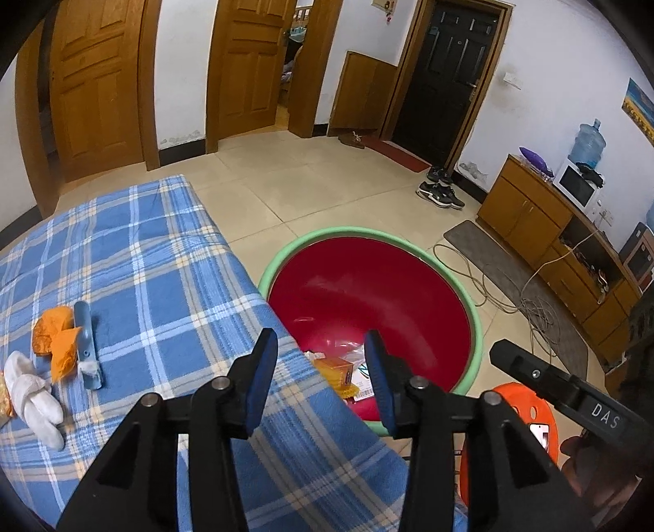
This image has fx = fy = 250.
Q1. Give an estimate of the distance between point column 451, row 218 and point column 376, row 369. I need it in inches.
A1. 67.9 in

Q2. Depth ordering question: point column 433, row 395 in front of point column 504, row 333 relative to the camera?
A2. Yes

Q3. whats closer to the camera point column 376, row 369 or point column 213, row 453
A3. Point column 213, row 453

Q4. distance point column 412, row 318 and point column 213, row 453
I need it in inches.
A4. 13.9 in

Q5. camera to point column 412, row 318 distance pls
I need it in inches.
A5. 14.2 in

Q6. From this vantage point, how far off is point column 192, row 304? I need it in inches.
A6. 7.4 in

